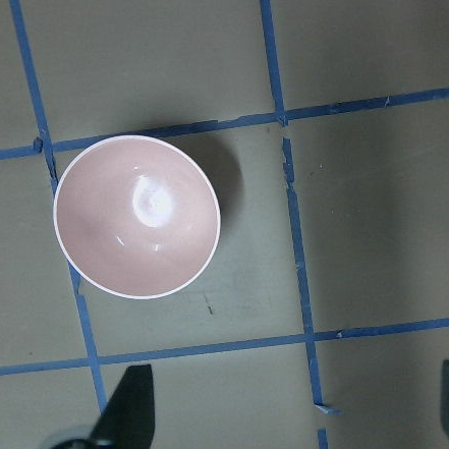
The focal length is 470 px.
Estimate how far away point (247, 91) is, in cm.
46.1
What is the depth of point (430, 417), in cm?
52.1
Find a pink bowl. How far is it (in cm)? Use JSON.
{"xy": [137, 214], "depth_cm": 47.9}
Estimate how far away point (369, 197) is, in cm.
47.7
